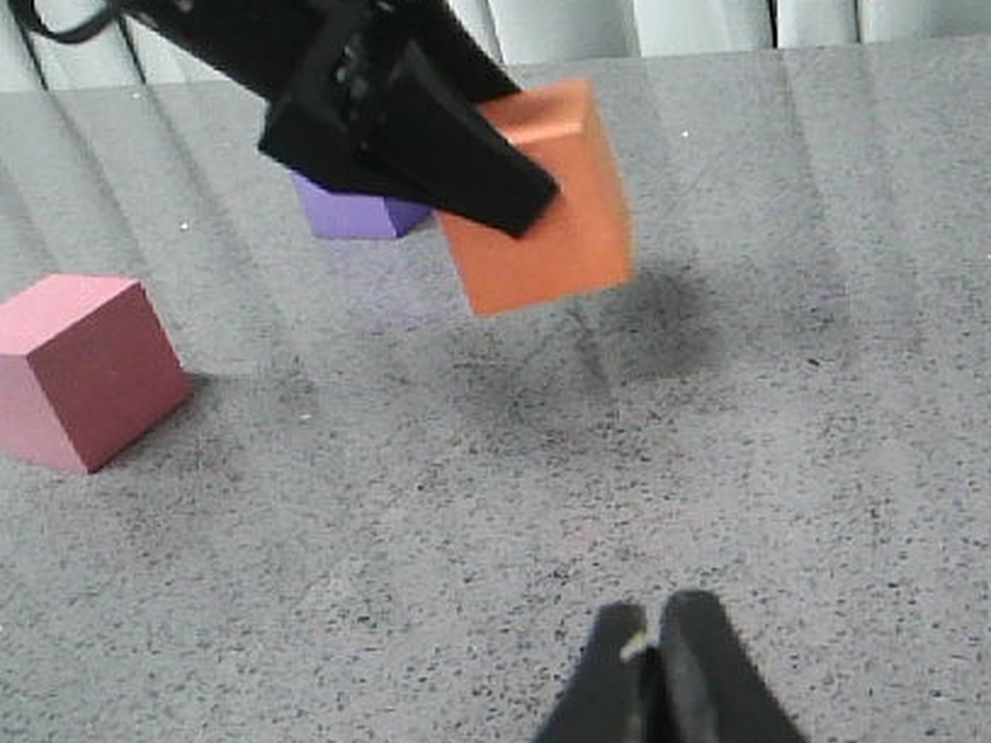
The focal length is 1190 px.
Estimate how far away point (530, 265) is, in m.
0.427
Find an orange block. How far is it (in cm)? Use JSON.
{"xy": [576, 251], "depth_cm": 42.3}
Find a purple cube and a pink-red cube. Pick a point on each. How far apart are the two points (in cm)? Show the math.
Purple cube: at (338, 214), depth ~ 65.3 cm
Pink-red cube: at (69, 372), depth ~ 48.1 cm
Offset across the image ~ 10.5 cm
Depth offset = 65.3 - 48.1 = 17.2 cm
Total distance = sqrt(offset across the image**2 + depth offset**2) = sqrt(10.5**2 + 17.2**2) = 20.2 cm
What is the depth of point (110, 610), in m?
0.415
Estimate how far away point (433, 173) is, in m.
0.387
